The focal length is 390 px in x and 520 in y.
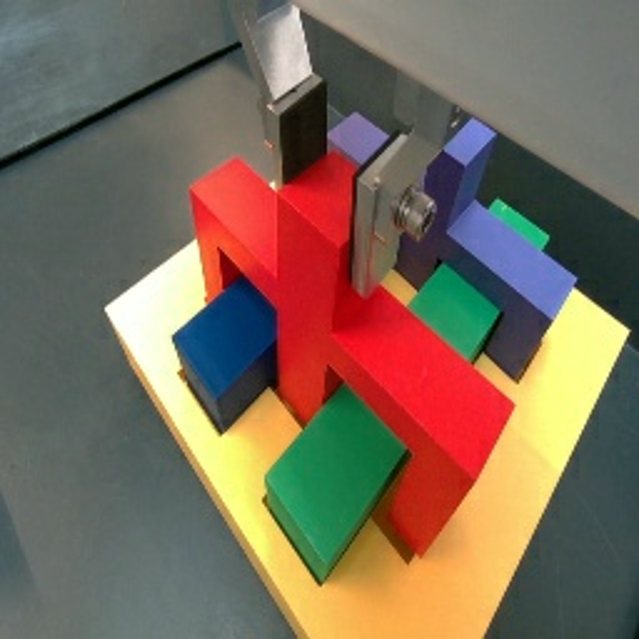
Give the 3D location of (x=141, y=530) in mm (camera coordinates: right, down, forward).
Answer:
(-101, 94, 228)

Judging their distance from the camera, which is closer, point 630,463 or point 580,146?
point 580,146

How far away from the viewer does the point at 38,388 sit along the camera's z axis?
0.876ft

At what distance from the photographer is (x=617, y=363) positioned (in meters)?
0.30

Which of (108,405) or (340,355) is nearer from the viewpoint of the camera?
(340,355)

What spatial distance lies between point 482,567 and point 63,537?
228mm

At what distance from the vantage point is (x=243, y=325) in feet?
0.65

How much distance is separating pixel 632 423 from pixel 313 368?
25.1 centimetres

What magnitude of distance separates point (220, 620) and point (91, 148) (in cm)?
35.3

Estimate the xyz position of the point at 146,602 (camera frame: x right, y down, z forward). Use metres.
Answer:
(-0.091, 0.117, 0.212)

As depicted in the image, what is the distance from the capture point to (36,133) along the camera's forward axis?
378 millimetres

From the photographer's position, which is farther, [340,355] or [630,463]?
[630,463]

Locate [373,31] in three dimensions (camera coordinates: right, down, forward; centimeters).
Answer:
(1.2, -4.4, 7.9)

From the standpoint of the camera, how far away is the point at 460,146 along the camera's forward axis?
195 mm

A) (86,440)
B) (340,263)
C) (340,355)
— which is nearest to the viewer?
(340,263)

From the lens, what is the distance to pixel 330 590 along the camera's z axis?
6.67 inches

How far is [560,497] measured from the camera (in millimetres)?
247

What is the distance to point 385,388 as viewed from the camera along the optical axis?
0.448 ft

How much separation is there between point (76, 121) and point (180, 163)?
119 millimetres

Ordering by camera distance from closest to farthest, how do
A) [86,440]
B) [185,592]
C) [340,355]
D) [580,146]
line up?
[580,146]
[340,355]
[185,592]
[86,440]

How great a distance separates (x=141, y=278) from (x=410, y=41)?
11.35 inches

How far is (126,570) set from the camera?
218 millimetres

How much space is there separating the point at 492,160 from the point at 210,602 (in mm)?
328
